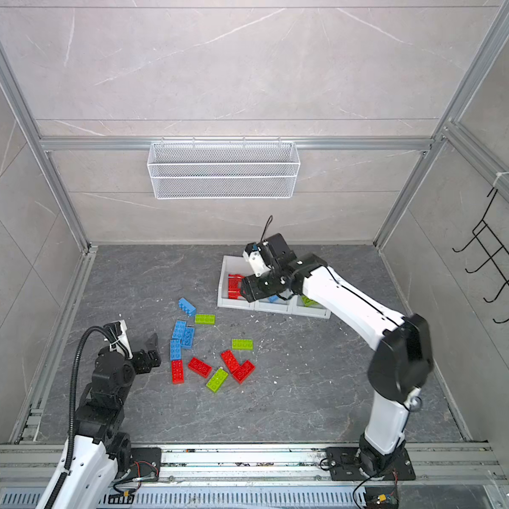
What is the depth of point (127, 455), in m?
0.670
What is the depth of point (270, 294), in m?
0.788
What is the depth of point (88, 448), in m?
0.538
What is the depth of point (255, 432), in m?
0.804
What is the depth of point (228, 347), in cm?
95.2
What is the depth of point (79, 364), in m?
0.553
